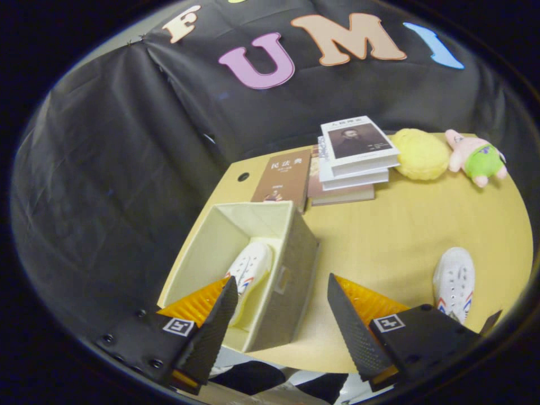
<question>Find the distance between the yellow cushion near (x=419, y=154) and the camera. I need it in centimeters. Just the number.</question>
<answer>31.4</answer>
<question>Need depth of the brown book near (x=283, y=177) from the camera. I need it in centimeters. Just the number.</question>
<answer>56.9</answer>
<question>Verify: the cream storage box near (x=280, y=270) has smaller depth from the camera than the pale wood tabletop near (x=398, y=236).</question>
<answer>yes</answer>
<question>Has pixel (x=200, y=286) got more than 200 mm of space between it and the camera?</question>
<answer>yes</answer>
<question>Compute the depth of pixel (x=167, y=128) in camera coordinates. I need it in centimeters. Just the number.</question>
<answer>76.0</answer>
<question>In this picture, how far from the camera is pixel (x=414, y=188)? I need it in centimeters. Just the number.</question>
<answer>36.2</answer>
